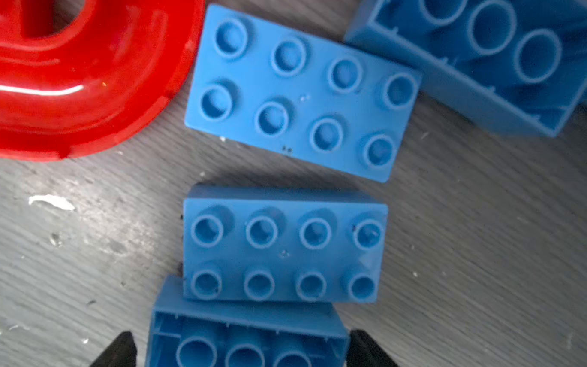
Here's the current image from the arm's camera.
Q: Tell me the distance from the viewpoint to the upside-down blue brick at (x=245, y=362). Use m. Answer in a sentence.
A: The upside-down blue brick at (x=245, y=362) is at a depth of 0.096 m.
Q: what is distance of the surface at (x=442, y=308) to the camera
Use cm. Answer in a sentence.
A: From the lens, the surface at (x=442, y=308) is about 13.1 cm away.
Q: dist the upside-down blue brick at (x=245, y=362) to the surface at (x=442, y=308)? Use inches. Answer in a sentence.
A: Between the upside-down blue brick at (x=245, y=362) and the surface at (x=442, y=308), the distance is 3.3 in.
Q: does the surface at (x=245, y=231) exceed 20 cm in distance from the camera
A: Nope.
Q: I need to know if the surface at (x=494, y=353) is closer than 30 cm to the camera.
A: Yep.
